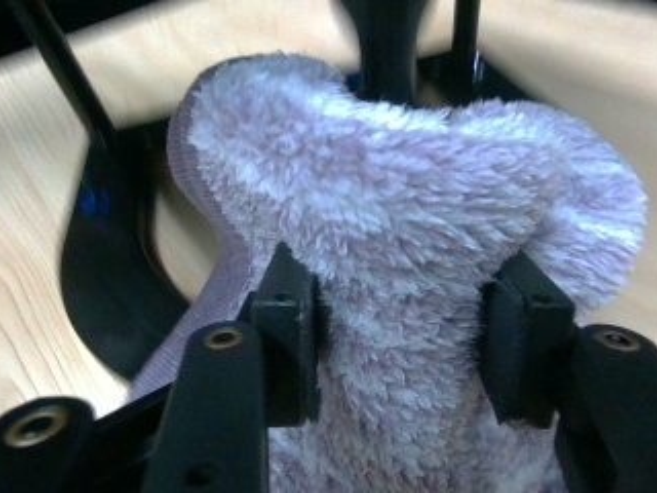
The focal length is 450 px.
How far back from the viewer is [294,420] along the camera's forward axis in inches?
3.08

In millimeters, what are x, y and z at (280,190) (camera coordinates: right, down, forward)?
(-9, -11, 90)

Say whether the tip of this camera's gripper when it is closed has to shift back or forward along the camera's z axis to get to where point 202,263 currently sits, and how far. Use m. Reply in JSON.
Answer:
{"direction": "forward", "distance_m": 0.105}

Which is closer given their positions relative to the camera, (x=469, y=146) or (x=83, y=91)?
(x=469, y=146)

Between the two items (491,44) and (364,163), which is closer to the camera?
(364,163)

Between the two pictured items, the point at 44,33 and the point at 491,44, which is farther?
the point at 491,44

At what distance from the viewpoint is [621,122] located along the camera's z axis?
24.4 cm

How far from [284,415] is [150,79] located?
359 mm

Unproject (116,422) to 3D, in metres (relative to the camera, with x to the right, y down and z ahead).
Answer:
(-0.030, 0.025, 0.064)

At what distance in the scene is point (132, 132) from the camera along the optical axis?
28.7 centimetres

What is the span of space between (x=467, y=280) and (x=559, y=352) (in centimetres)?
2.0

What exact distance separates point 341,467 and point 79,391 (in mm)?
133

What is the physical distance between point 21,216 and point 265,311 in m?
0.25

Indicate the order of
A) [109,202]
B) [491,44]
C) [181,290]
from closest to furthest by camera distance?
[181,290], [109,202], [491,44]

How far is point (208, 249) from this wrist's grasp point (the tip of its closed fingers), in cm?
13.3

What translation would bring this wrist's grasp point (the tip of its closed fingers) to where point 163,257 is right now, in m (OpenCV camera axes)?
(-0.095, -0.001, 0.112)

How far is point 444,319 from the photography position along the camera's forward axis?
0.275 feet

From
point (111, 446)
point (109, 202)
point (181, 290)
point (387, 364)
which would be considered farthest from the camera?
point (109, 202)

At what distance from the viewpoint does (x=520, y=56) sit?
31.0 centimetres

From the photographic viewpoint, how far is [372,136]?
8.1 centimetres

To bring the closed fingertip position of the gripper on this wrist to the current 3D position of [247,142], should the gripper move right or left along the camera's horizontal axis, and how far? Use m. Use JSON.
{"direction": "left", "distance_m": 0.031}

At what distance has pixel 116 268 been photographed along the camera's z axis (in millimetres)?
219

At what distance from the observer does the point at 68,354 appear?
0.630 feet

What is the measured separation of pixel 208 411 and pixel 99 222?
214 mm

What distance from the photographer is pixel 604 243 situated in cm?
9.8

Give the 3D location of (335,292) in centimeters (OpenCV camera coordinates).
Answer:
(0.2, 0.9, 8.7)

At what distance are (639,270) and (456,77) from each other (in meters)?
0.17
